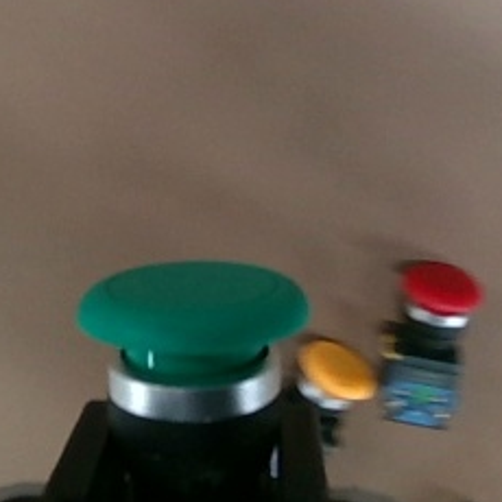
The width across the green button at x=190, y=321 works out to 40 millimeters.
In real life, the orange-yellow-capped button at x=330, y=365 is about 44 millimeters long.
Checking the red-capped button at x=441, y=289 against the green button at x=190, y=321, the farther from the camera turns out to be the red-capped button.
